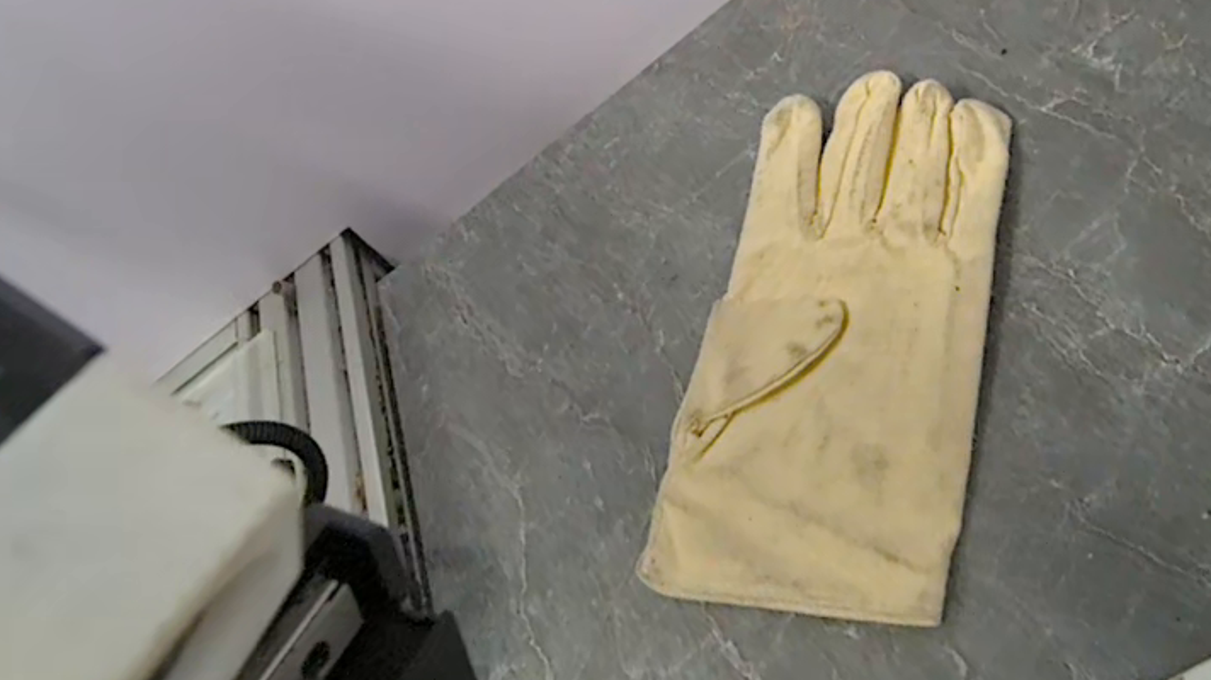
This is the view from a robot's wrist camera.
For someone behind the camera facing the same way, is the cream glove on their left-hand side?
no
If air were blown at the cream glove from the outside inward toward the photo's middle, which way would the cream glove be pushed, left or right?
left
